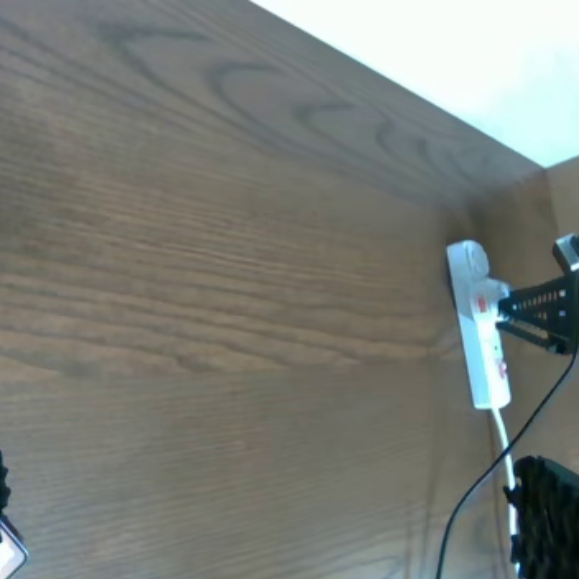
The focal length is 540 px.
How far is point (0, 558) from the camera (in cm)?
26.5
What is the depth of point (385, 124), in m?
0.647
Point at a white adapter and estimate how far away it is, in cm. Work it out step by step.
Pixel: (482, 290)
Opposite edges: (472, 242), (501, 406)
Size in pixels = sqrt((501 - 472)^2 + (406 - 242)^2) = 167 px
Actual size ≈ 20.2 cm
Distance = focal length * actual size / size in pixels = 540 * 20.2 / 167 = 65.3 cm
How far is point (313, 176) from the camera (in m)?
0.526
